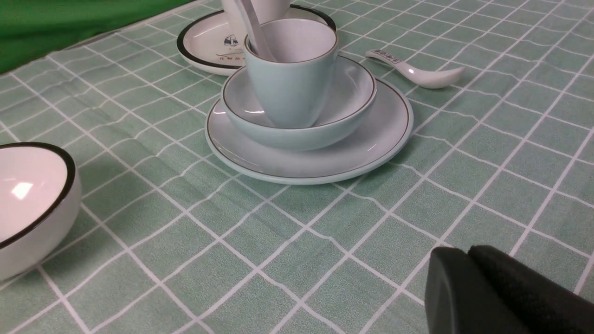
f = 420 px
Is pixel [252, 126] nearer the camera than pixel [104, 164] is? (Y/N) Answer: Y
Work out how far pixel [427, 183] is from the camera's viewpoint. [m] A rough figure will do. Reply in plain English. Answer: About 0.32 m.
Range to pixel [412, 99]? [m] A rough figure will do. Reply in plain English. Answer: I'd estimate 0.42 m.
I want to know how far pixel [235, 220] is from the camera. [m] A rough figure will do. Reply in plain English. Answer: About 0.31 m from the camera.
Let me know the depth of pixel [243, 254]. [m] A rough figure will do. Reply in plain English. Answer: Pixel [243, 254] sits about 0.28 m away.
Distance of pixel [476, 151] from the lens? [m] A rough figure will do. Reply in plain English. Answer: Its depth is about 0.35 m.
